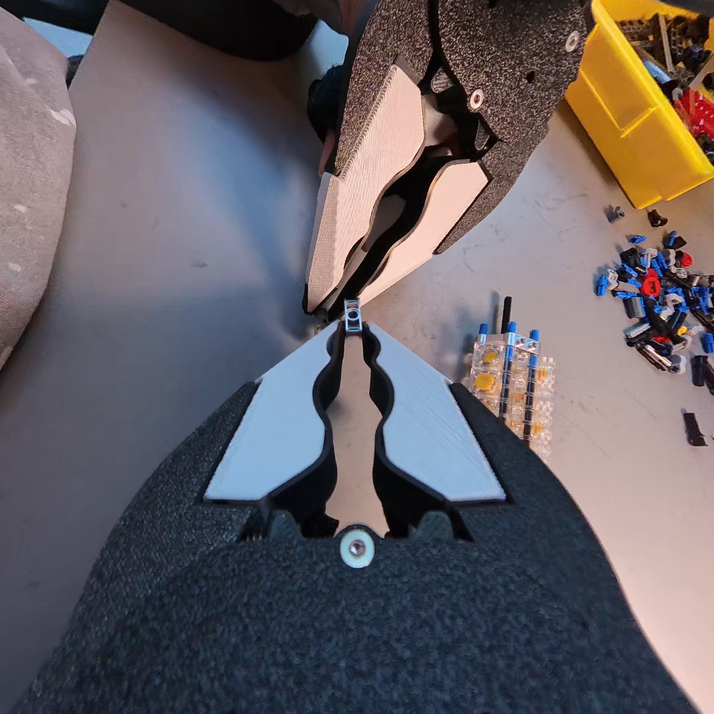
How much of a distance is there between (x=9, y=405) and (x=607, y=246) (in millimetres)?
390

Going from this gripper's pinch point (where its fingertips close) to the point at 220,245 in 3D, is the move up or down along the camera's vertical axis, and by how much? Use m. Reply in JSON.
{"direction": "up", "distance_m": 0.049}

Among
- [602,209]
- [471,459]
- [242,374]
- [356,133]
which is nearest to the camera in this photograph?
[471,459]

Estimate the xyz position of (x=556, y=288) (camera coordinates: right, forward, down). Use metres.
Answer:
(0.147, 0.222, -0.051)

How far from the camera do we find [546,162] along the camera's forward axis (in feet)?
0.817

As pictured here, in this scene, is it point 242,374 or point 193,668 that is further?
point 242,374

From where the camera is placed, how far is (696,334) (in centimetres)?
24.4

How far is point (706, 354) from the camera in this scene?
0.242 m

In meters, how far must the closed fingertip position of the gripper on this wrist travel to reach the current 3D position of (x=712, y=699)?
0.305

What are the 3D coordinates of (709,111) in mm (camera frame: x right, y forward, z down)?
(357, 303, -248)

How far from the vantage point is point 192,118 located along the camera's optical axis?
0.183 metres

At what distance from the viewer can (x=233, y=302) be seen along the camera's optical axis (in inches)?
6.52

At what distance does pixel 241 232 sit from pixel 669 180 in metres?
0.313

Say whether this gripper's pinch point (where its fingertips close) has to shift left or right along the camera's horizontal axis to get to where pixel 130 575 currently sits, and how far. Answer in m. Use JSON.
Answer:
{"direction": "left", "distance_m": 0.039}

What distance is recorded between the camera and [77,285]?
0.149 meters

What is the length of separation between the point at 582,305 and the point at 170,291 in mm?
275

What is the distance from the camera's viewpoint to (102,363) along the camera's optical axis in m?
0.144

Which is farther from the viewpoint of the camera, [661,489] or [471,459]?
[661,489]

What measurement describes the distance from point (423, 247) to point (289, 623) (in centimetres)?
14.8

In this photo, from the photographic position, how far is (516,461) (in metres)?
0.072

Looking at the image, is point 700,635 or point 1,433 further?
point 700,635

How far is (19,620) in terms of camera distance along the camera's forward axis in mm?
118

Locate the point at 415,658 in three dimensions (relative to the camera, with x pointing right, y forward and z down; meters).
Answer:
(0.008, 0.041, 0.041)

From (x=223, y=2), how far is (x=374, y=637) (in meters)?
0.310

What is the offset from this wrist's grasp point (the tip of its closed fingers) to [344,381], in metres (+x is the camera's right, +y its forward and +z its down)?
(-0.007, 0.018, 0.028)

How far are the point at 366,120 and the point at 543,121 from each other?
0.082 m

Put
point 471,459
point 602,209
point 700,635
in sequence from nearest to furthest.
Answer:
1. point 471,459
2. point 700,635
3. point 602,209
